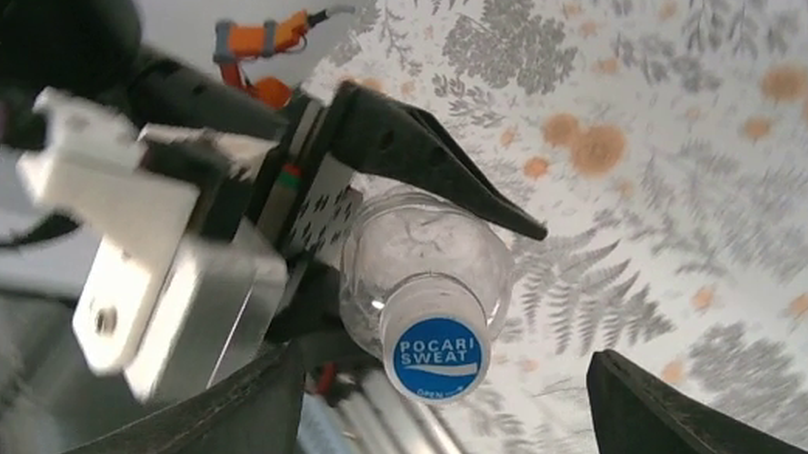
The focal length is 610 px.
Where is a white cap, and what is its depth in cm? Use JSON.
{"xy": [435, 323], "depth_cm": 16.2}
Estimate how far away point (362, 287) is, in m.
0.201
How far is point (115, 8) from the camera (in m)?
0.177
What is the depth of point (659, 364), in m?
0.443
